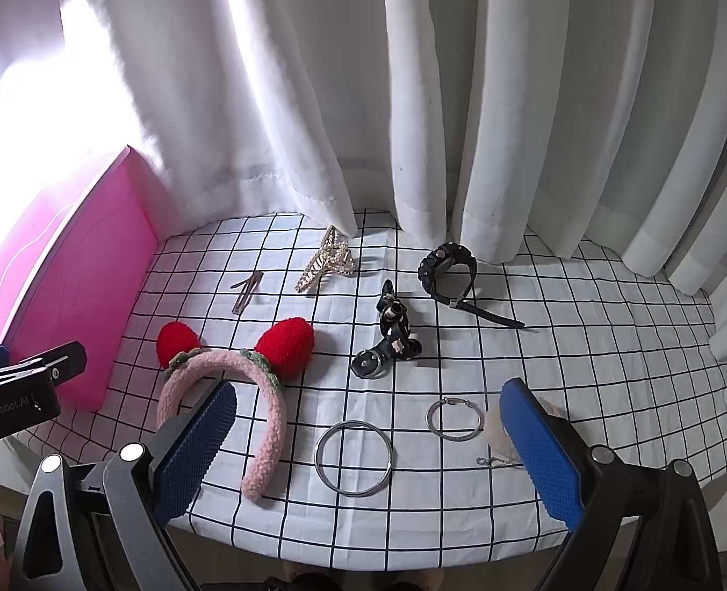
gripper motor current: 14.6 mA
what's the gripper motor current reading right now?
the gripper motor current is reading 14.6 mA.

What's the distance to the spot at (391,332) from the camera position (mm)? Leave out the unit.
330

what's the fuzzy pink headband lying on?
a white cloth with black grid lines

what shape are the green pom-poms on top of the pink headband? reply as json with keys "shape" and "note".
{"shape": "rounded", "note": "the pom-poms are red, not green"}

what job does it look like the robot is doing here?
probably sorting or picking up accessories

